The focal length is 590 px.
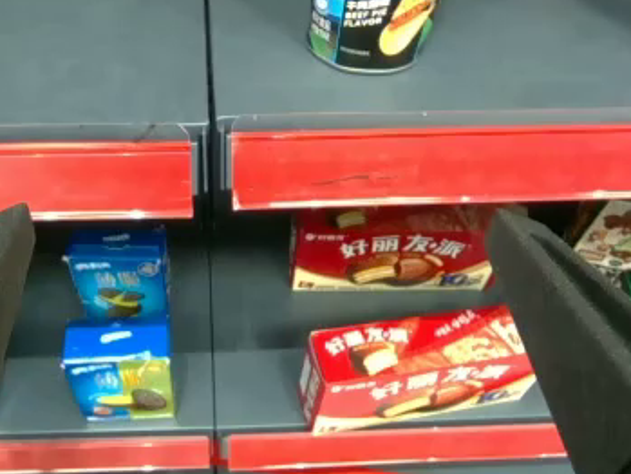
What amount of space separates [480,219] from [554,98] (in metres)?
0.32

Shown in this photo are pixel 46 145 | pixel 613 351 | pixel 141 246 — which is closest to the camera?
pixel 613 351

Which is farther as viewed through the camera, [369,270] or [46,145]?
[369,270]

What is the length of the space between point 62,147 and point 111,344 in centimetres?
23.8

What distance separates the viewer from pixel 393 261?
2.127 feet

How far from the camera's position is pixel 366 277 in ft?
2.17

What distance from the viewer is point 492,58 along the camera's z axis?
320 millimetres

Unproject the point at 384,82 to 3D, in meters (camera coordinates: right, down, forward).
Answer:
(0.033, -0.076, 0.304)

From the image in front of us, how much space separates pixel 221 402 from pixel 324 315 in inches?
5.77

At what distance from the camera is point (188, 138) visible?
277 millimetres

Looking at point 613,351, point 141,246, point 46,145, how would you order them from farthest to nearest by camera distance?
point 141,246, point 46,145, point 613,351

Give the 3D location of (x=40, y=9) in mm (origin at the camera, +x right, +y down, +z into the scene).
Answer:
(-165, -137, 338)

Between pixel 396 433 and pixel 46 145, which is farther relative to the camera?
pixel 396 433

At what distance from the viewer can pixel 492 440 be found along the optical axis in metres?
0.60

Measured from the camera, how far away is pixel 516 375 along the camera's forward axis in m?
0.56

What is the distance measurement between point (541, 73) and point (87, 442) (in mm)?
482

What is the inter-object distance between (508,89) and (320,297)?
38.9cm

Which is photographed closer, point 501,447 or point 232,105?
point 232,105

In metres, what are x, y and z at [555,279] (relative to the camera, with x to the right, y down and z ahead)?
(0.040, 0.007, 0.108)

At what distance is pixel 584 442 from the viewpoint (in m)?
0.10

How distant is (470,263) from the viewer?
658 millimetres

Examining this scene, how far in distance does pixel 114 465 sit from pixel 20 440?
9.3 centimetres

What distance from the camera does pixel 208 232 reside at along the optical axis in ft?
2.29
